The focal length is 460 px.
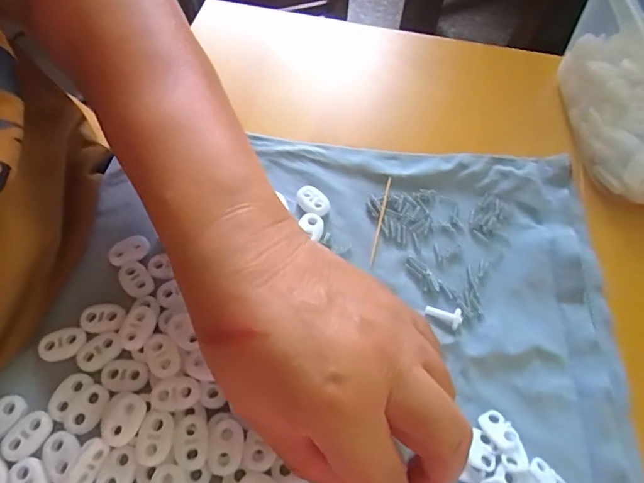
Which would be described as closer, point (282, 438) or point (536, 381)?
point (282, 438)

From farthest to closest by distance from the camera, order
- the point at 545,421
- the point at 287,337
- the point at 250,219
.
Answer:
1. the point at 545,421
2. the point at 250,219
3. the point at 287,337

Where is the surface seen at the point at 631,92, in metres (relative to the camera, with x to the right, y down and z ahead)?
(0.197, -0.095, 0.295)

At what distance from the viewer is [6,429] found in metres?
0.211

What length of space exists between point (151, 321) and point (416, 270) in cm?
14.3

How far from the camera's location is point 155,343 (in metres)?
0.226

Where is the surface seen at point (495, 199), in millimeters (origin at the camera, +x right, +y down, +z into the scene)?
(109, -26, 289)

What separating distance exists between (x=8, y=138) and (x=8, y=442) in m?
0.134

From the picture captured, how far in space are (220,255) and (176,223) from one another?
0.080ft

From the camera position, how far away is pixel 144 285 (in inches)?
9.74

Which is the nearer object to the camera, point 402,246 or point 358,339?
point 358,339

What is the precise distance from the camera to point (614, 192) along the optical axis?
0.289 metres

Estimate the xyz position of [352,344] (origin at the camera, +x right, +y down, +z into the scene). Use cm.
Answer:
(1.1, 3.6, 16.2)

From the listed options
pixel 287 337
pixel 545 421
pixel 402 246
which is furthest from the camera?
pixel 402 246

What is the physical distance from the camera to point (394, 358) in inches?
6.54

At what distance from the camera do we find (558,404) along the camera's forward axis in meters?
0.227

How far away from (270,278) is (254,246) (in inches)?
0.57

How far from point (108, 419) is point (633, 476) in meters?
0.239

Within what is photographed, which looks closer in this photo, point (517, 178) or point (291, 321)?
point (291, 321)

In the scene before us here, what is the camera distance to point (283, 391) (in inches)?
6.31

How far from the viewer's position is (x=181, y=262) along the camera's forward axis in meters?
0.181

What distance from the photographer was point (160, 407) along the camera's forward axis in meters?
0.211
